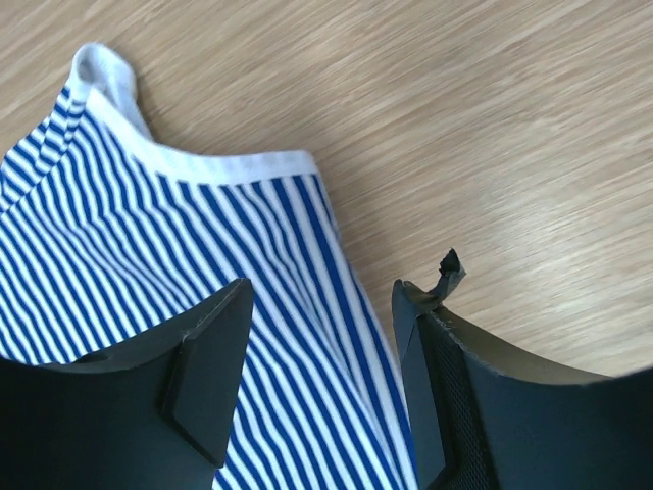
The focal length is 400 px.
Estimate how much forward motion is left before the fingertips draw level with the striped cloth seen at (x=126, y=227). Answer in cm. Round it. Say it as you would aloud.
Six centimetres.
Camera view: the striped cloth seen at (x=126, y=227) left or right of the gripper?
Left.
